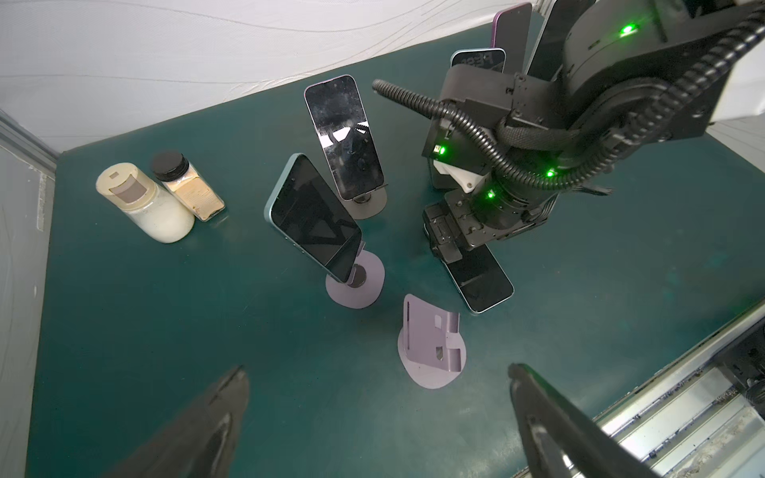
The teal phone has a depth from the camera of 24.8 cm.
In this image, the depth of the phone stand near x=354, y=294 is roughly 37.7 cm.
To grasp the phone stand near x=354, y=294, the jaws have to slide left.
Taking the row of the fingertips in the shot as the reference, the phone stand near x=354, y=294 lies above it.
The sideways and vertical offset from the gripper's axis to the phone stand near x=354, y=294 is 2.8 cm to the left and 15.8 cm down.
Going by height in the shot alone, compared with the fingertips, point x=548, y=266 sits higher.
